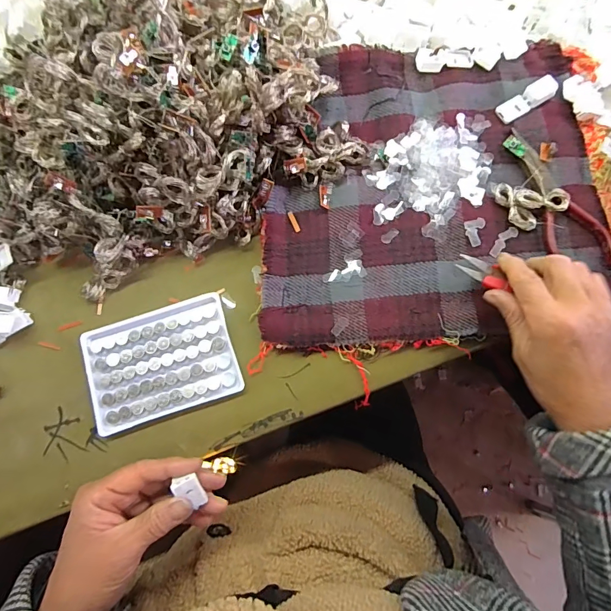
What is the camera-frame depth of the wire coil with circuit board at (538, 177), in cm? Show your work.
Edge pixels: (507, 136), (565, 211)
Physical span across the view: about 8.8 cm
Span in pixels = sqrt((565 - 507)^2 + (211 - 136)^2) = 95 px
Focal length: about 410 px
Distance = focal length * physical span / span in pixels = 410 * 8.8 / 95 = 38.0 cm
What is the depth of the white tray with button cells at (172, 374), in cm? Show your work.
Edge pixels: (87, 386), (231, 340)
Physical span across the view: about 13.5 cm
Span in pixels = sqrt((231 - 87)^2 + (386 - 340)^2) = 151 px
Distance = focal length * physical span / span in pixels = 410 * 13.5 / 151 = 36.7 cm
